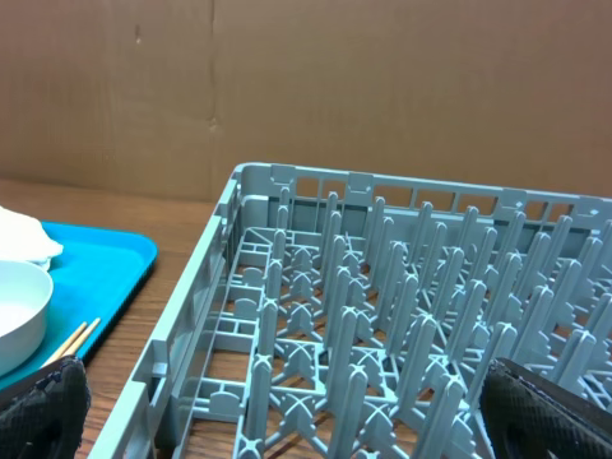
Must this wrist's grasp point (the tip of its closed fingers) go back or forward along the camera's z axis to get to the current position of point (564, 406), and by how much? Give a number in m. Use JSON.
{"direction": "back", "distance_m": 0.023}

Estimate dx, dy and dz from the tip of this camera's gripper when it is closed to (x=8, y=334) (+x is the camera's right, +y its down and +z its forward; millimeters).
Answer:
(-203, 39, 181)

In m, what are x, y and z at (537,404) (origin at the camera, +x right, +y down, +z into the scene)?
(0.042, 0.032, 0.078)

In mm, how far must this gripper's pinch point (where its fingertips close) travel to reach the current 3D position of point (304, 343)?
247

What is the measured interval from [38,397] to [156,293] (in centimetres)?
35.6

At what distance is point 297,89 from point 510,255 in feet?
1.095

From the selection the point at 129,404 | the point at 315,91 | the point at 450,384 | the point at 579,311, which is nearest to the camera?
the point at 129,404

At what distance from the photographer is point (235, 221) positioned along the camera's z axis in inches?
17.49

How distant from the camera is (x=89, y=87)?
0.559 metres

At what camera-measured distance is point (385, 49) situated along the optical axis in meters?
0.529

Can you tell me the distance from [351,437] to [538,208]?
40.3cm

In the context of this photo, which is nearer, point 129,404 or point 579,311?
point 129,404

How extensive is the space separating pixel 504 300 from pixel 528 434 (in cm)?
34.8

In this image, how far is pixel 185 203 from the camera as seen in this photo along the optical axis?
62.1cm

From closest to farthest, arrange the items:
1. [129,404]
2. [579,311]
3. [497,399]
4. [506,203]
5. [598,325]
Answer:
[497,399], [129,404], [598,325], [579,311], [506,203]

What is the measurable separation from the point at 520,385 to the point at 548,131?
0.584 meters

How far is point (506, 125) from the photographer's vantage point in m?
0.566

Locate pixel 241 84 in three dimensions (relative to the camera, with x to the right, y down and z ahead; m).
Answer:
(-0.088, -0.195, 0.553)

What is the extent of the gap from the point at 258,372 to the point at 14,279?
26.3 cm

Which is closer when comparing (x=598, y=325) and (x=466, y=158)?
(x=598, y=325)

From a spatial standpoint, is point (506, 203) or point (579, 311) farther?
point (506, 203)

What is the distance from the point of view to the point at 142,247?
0.470 m

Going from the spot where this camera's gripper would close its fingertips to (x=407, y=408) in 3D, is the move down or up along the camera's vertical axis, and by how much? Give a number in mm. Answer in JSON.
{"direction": "down", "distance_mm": 89}

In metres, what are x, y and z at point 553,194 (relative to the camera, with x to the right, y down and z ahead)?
(0.294, -0.042, 0.505)

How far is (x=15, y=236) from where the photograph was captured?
406 mm

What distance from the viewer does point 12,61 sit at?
54.9cm

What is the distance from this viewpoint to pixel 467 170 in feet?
1.953
